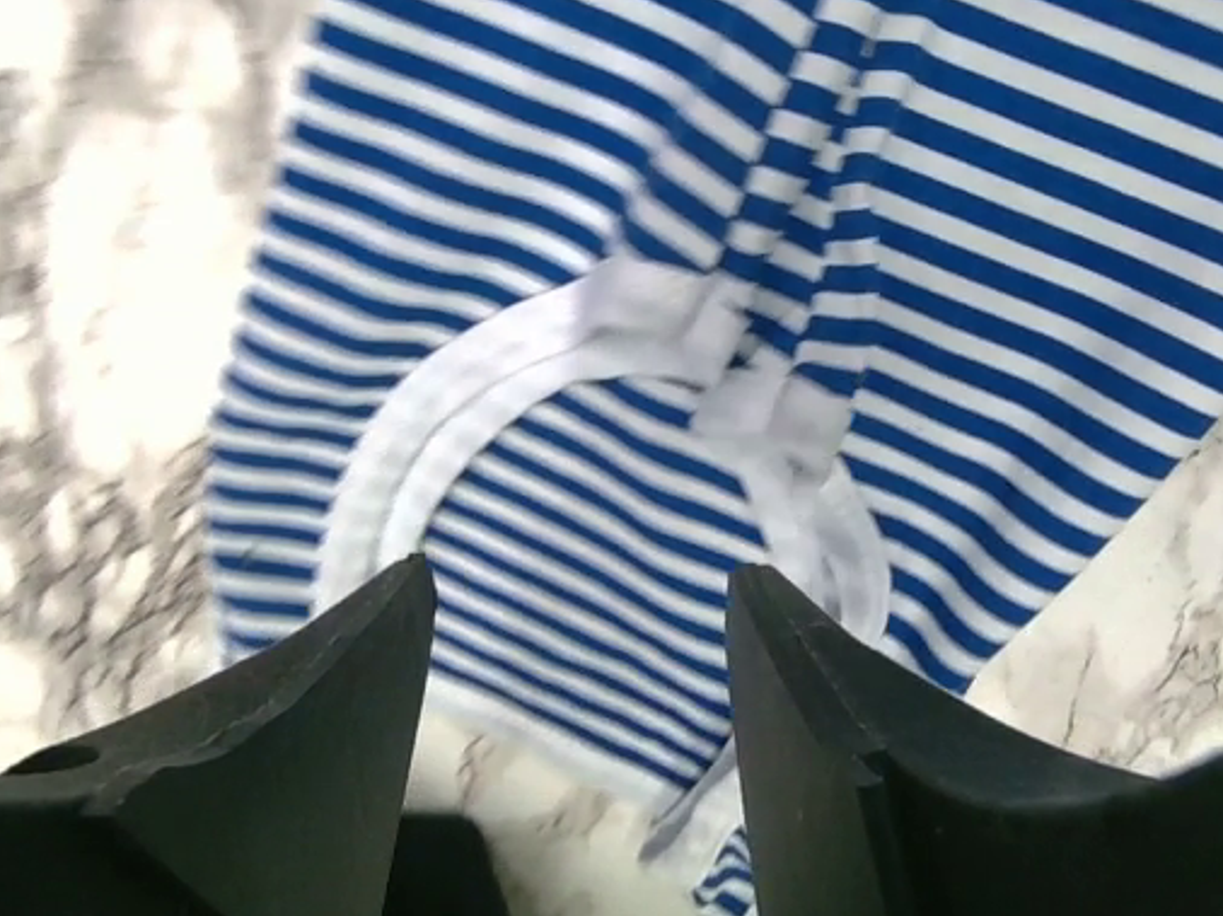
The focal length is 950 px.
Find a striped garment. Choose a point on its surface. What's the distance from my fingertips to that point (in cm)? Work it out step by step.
Where the fingertips would meet: at (584, 587), depth ≈ 14.9 cm
Striped garment: at (830, 228), depth ≈ 18.6 cm
Ahead = object depth - fingertip depth = 18.6 - 14.9 = 3.7 cm
Right of the fingertips ≈ 4.7 cm
Down from the fingertips ≈ -6.6 cm
Distance = √(ahead² + right² + down²) = √(3.7² + 4.7² + (-6.6)²) = 8.9 cm
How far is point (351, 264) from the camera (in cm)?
20.7
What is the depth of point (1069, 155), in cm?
17.3
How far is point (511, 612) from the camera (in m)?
0.239
